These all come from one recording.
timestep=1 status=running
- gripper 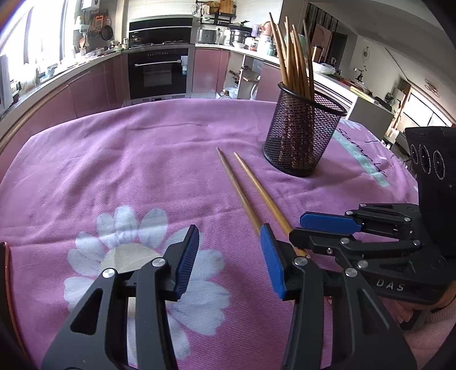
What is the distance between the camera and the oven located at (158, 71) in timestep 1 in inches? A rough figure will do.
About 65 inches.
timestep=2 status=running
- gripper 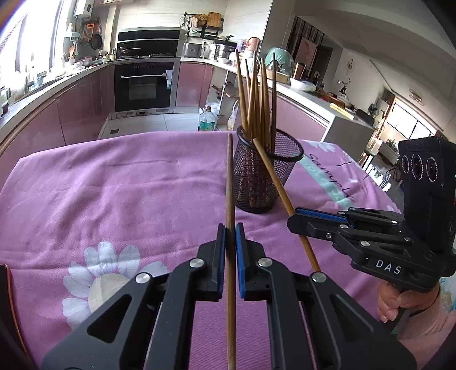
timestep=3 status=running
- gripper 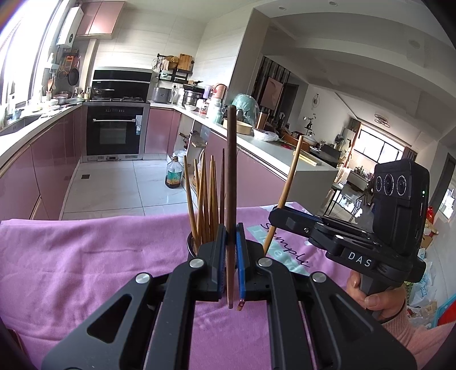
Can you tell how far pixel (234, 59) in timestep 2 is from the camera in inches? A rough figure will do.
About 58 inches.
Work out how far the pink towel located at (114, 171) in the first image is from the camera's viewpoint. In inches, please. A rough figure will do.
About 6 inches.
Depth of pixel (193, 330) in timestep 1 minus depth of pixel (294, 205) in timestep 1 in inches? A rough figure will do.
About -3 inches.
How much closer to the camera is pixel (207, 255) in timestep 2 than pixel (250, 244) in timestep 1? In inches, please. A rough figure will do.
2 inches.
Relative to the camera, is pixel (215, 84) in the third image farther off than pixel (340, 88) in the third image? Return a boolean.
False
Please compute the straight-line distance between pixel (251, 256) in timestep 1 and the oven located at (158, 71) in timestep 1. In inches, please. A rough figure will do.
About 87 inches.
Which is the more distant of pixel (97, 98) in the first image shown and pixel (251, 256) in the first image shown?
Pixel (97, 98) in the first image shown.
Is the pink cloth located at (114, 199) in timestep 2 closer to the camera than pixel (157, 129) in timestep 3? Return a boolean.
True
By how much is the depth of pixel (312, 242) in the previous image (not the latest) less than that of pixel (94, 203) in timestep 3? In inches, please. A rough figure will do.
39 inches.
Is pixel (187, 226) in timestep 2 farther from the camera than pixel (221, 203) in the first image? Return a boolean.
True
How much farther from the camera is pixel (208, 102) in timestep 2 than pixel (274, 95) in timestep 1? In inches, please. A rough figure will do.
33 inches.
